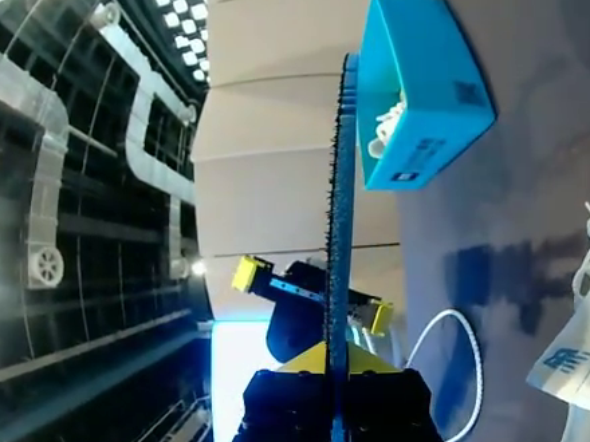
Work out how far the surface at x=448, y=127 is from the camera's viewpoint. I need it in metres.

Approximately 0.35 meters

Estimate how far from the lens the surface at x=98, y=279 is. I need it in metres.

Approximately 3.86 meters

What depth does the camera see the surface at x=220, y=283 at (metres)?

Approximately 1.97 meters

